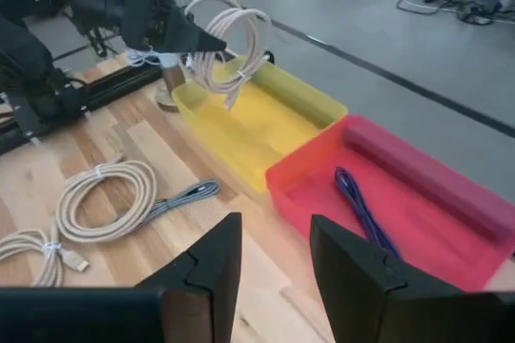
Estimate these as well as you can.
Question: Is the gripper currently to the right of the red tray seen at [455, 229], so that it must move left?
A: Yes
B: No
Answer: B

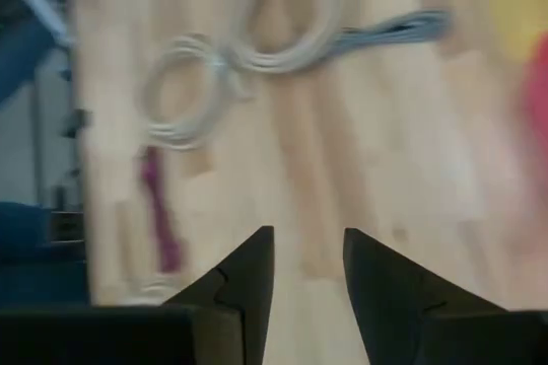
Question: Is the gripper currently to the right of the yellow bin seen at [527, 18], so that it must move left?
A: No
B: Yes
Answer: A

